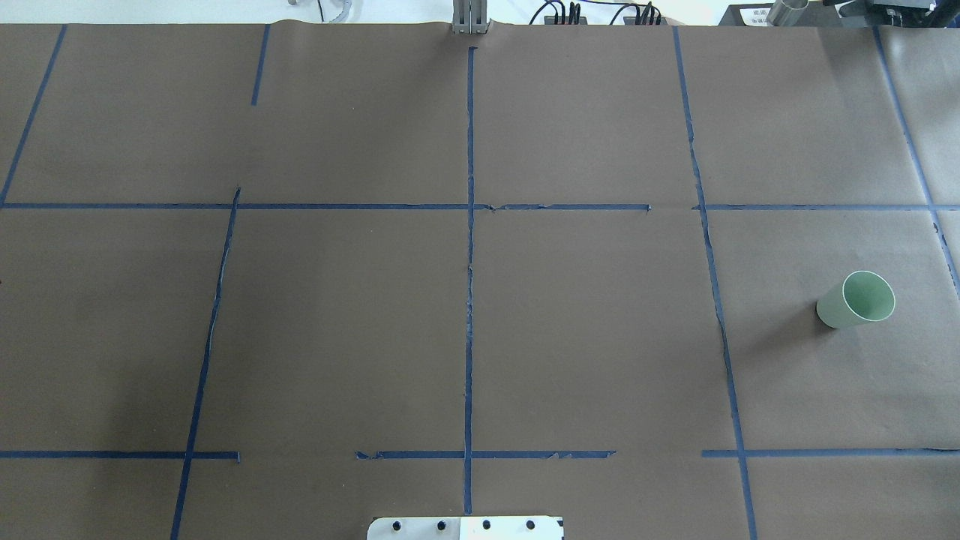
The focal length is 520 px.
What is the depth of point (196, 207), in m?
0.892
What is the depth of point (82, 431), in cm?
76.2
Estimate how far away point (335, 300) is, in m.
0.836
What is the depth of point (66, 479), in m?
0.736
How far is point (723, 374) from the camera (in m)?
0.796
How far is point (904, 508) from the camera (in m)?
0.736
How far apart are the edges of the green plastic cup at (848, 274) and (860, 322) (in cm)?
7.3
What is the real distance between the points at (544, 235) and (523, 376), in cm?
24.1
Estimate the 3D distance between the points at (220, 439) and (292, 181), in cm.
43.2
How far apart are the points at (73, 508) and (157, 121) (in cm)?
64.0
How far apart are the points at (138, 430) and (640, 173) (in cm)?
89.0
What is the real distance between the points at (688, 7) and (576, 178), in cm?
57.8
